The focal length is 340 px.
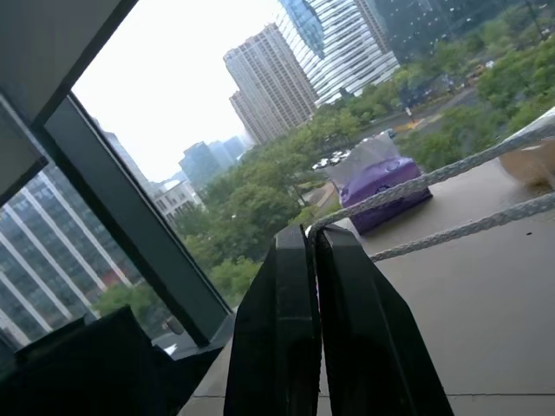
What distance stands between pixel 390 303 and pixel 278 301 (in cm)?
2.2

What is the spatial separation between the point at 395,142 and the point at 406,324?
2.464ft

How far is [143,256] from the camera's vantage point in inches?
38.85

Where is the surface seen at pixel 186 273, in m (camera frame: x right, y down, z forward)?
(-0.290, 0.203, 1.045)

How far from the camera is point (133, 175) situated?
3.307 feet

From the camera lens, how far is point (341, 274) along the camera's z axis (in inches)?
2.77

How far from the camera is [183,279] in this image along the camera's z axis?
1.033 meters

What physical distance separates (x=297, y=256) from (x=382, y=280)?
19 millimetres

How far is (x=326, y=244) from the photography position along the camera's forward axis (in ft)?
0.268

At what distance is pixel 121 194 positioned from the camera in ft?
3.289

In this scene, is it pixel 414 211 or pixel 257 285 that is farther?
pixel 414 211

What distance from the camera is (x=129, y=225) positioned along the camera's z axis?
99.0cm

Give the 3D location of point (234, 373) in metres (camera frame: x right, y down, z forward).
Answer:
(-0.008, 0.028, 0.058)

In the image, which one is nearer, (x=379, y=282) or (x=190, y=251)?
(x=379, y=282)

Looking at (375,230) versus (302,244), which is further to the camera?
(375,230)

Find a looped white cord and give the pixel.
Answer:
[416,182]

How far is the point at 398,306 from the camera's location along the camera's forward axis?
6.8cm

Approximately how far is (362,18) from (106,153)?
0.776 metres
